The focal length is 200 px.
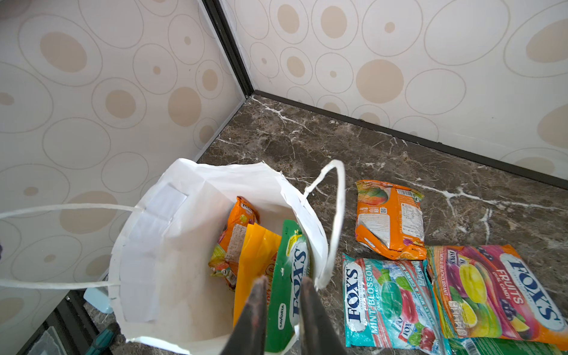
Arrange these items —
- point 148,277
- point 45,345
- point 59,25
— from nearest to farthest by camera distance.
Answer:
1. point 148,277
2. point 59,25
3. point 45,345

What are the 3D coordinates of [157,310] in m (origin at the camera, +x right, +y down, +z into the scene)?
(-0.143, 0.140, 0.229)

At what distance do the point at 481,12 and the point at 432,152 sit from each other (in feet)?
0.812

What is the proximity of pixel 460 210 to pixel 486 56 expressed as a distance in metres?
0.258

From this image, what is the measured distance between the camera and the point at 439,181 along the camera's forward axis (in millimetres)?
433

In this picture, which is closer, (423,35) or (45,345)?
(423,35)

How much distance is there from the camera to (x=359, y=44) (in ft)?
1.393

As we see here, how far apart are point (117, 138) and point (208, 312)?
16.89 inches

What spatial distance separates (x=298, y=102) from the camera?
640 millimetres

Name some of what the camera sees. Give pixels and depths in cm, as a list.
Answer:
- teal mint packet [389,298]: 32.8 cm
- loose orange packet [390,219]: 37.6 cm

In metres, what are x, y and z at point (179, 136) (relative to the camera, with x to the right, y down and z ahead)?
(-0.312, -0.116, 0.602)

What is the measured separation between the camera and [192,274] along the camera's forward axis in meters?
0.298

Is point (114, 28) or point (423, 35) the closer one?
point (423, 35)

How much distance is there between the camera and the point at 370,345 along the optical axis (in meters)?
0.315

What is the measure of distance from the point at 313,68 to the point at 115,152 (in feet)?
1.738

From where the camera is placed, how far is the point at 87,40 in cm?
37.7

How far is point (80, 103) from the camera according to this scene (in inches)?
15.68

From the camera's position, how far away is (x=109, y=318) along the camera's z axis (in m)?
0.453
